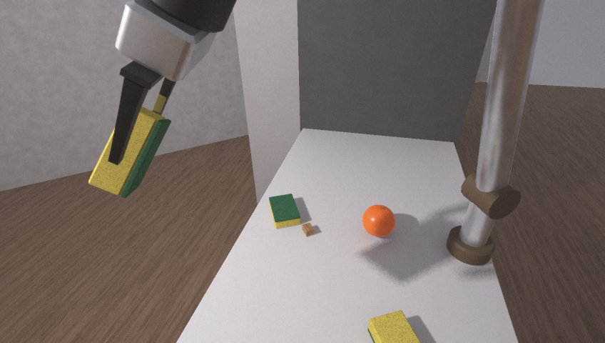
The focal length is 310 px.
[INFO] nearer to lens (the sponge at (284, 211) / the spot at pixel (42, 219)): The sponge at (284, 211)
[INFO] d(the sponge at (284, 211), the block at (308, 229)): 0.07 metres
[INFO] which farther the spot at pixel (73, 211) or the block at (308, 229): The spot at pixel (73, 211)
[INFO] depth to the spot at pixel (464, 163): 2.53 metres
